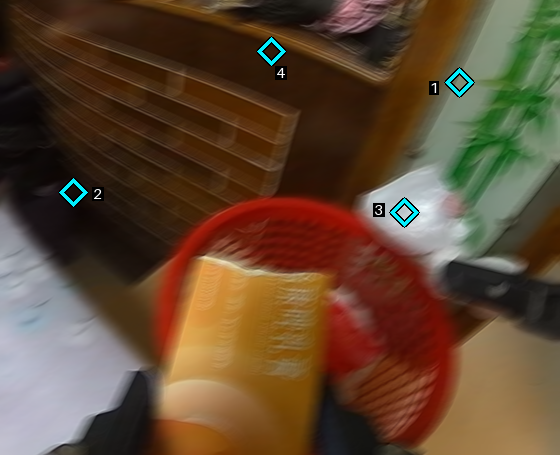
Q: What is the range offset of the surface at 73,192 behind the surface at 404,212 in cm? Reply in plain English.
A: Depth difference is 82.8cm.
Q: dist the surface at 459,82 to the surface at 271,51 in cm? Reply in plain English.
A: Straight line: 27.5cm.
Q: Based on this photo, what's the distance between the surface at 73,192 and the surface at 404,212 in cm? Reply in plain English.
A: About 107.4cm apart.
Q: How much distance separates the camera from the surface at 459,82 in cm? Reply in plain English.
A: It's 49.3cm away.
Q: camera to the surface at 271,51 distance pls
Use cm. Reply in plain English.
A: I'd estimate 47.3cm.
